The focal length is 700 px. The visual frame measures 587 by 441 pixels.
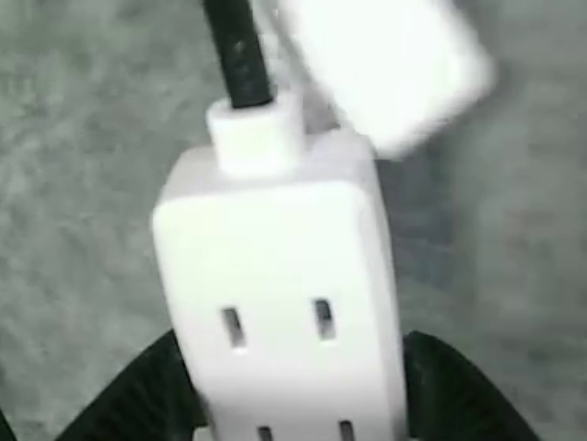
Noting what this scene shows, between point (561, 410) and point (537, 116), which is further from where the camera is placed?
point (561, 410)

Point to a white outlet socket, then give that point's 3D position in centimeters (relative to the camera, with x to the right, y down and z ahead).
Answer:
(281, 297), at (-0.2, 1.1, 10.4)

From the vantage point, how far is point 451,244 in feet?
0.46

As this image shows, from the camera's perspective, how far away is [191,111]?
0.13 meters

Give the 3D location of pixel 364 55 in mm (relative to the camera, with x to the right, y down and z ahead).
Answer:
(12, -27, 115)

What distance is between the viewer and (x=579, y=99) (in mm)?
129

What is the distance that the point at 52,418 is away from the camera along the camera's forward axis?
6.01 inches

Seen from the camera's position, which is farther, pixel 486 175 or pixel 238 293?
pixel 486 175

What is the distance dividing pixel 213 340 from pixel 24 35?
6.1 centimetres

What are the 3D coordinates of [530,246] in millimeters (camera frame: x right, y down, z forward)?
(49, 5, 142)

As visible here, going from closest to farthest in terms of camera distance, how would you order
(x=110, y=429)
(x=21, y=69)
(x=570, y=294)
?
(x=110, y=429)
(x=21, y=69)
(x=570, y=294)

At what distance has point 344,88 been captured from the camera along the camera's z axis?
0.12 metres

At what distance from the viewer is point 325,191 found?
9.7cm

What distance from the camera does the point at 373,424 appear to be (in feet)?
0.37

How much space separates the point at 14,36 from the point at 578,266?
0.12m

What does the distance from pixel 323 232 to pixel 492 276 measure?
59 mm

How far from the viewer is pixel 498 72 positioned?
0.416 feet

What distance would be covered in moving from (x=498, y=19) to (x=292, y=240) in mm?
58
